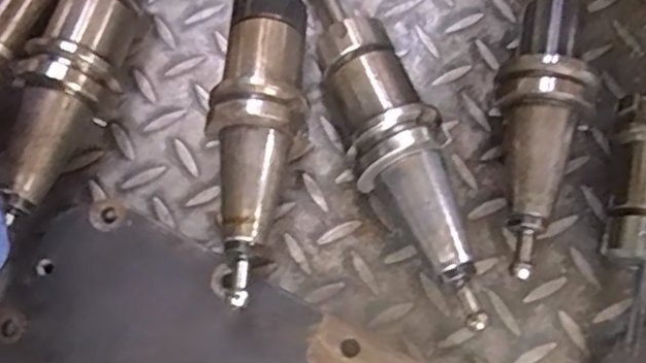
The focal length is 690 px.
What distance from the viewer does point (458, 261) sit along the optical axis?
37.5 centimetres

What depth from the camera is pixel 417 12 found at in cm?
47.5

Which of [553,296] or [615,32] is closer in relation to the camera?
[553,296]

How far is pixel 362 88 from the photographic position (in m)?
0.413

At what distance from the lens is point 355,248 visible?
42.7 centimetres

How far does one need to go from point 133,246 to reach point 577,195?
28.0cm

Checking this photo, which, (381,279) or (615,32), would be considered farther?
(615,32)

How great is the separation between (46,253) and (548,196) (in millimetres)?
297

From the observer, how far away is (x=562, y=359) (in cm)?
40.8

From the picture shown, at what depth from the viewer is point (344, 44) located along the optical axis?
426 mm

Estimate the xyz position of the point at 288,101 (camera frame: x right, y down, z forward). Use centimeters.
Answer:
(-2.0, -4.6, 39.6)

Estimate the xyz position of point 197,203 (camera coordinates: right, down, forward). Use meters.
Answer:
(-0.080, 0.014, 0.436)

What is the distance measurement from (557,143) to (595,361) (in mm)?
131

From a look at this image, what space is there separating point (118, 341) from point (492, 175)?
25.0 centimetres

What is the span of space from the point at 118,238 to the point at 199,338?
7.9 centimetres

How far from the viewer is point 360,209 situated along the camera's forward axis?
43.4cm

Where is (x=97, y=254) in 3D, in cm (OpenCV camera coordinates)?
(-13.5, 4.4, 40.8)

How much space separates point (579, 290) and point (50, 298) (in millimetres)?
318

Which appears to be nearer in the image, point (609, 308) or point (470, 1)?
point (609, 308)

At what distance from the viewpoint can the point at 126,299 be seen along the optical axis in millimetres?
402

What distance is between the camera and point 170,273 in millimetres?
405
